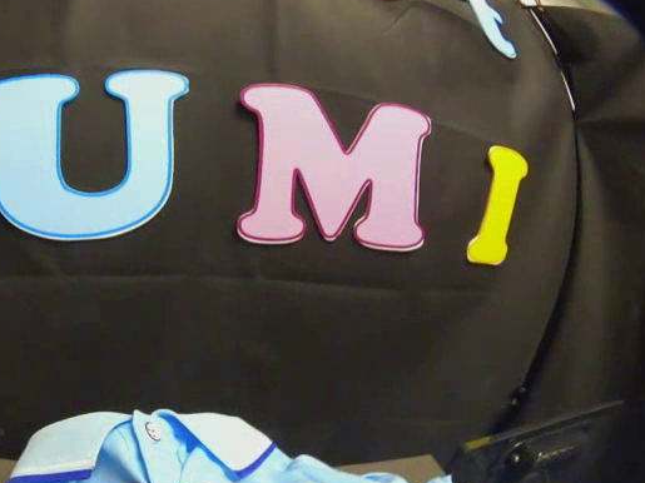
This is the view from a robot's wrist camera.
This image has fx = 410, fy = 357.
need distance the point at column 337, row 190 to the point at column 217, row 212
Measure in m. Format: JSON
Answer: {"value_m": 0.208}
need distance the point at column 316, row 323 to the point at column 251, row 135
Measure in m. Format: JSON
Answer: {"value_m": 0.375}
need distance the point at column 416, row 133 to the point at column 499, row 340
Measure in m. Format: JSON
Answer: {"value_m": 0.577}
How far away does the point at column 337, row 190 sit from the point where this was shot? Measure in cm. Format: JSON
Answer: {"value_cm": 69.5}
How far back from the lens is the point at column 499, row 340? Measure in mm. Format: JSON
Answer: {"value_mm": 935}
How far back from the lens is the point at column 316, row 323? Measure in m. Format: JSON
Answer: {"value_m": 0.710}
